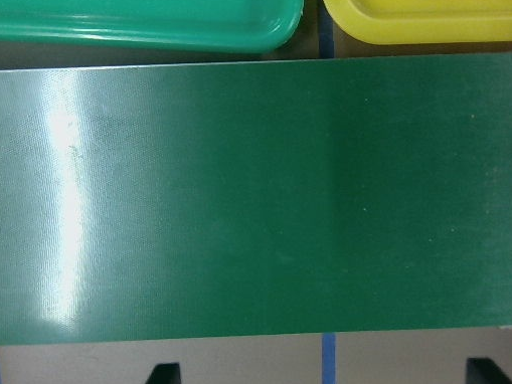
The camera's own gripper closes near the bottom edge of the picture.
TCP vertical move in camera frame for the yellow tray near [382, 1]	up
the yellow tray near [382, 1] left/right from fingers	4.9 cm to the right
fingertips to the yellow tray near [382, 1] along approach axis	15.8 cm
